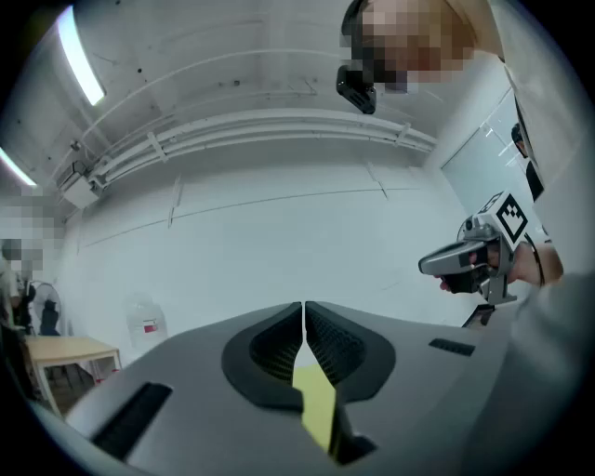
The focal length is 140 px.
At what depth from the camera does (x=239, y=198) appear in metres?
1.327

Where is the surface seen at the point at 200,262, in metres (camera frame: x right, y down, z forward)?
(-0.847, 0.230, 1.056)

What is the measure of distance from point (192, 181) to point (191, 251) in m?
0.881

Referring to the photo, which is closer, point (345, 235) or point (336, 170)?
point (345, 235)

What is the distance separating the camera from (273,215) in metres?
1.287

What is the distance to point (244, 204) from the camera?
1.301m

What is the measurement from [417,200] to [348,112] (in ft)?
4.845

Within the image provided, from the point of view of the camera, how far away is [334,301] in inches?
41.21

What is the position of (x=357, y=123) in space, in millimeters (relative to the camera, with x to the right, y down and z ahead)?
(678, -1305, 1288)

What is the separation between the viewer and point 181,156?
1.522 meters

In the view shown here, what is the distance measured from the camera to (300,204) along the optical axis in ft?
4.457

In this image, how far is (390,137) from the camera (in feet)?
4.697

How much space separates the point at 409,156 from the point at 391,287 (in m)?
2.527

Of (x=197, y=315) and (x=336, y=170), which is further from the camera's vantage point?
(x=336, y=170)

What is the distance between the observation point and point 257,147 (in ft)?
5.422

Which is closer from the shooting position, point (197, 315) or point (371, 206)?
point (197, 315)

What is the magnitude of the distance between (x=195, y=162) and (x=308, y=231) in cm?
174.3
